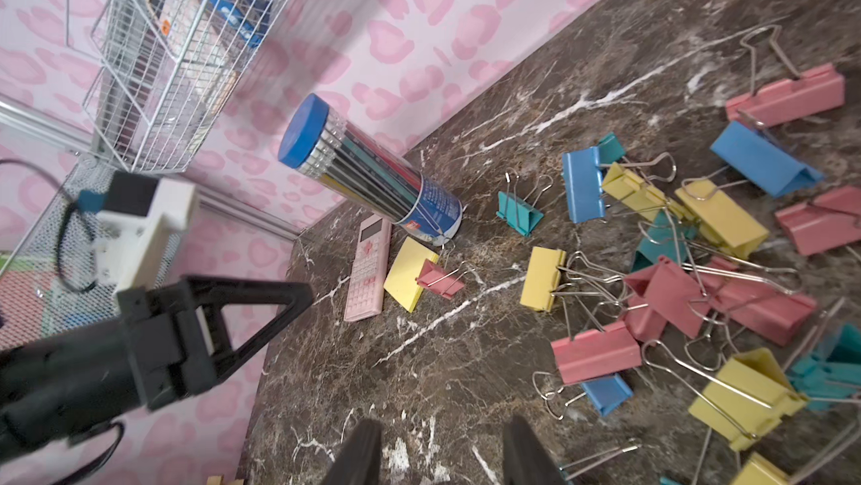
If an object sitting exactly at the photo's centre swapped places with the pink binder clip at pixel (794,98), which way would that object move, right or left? Right.
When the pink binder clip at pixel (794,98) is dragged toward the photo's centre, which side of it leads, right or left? Left.
